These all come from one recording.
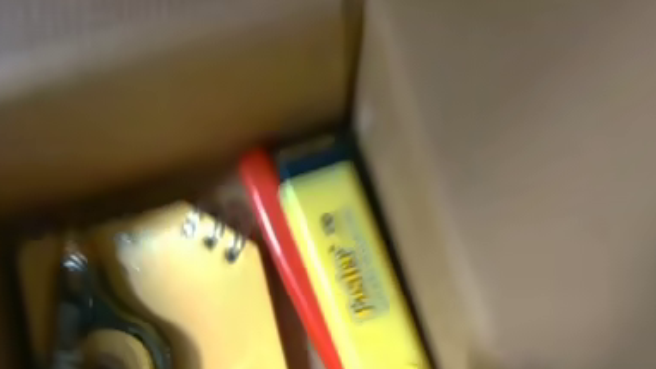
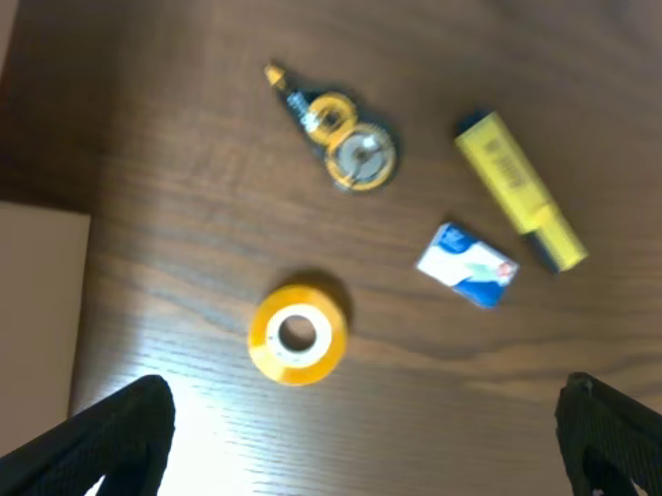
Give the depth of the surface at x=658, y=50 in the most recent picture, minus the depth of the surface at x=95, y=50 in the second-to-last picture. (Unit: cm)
17.3 cm.
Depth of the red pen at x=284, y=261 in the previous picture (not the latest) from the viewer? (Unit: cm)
Approx. 19.5 cm.
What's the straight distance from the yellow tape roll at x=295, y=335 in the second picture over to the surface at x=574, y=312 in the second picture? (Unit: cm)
Approx. 18.3 cm.
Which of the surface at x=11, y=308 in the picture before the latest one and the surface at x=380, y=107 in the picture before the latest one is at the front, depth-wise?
The surface at x=380, y=107 in the picture before the latest one.
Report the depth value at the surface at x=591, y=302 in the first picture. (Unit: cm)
Approx. 10.9 cm.
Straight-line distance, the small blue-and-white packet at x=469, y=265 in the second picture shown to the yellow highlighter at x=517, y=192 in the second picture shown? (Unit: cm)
Approx. 5.5 cm.
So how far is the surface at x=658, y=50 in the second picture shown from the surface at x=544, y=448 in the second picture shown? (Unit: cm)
Approx. 28.0 cm.
